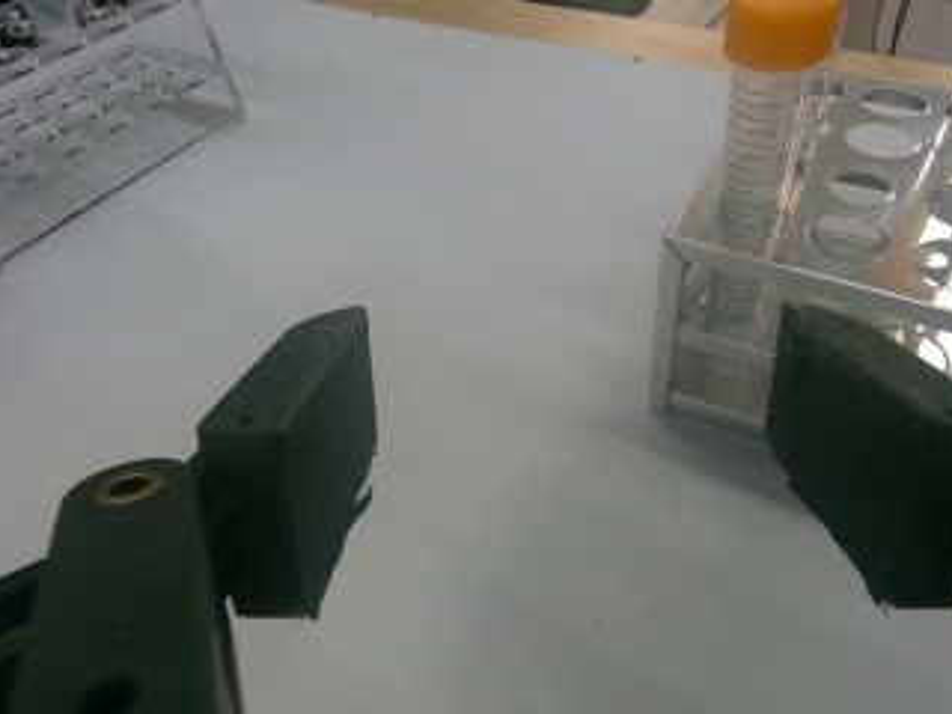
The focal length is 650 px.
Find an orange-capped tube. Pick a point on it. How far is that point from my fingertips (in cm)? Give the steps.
Where the fingertips would meet: pixel (577, 394), depth ~ 11.2 cm
Orange-capped tube: pixel (783, 31), depth ~ 11.9 cm
Ahead = object depth - fingertip depth = 11.9 - 11.2 = 0.7 cm
Right of the fingertips ~ 3.9 cm
Down from the fingertips ~ -6.7 cm
Straight-line distance = sqrt(ahead**2 + right**2 + down**2) = sqrt(0.7**2 + 3.9**2 + (-6.7)**2) = 7.8 cm
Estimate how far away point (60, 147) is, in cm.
29.9
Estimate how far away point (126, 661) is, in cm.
4.8
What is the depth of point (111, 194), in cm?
32.8
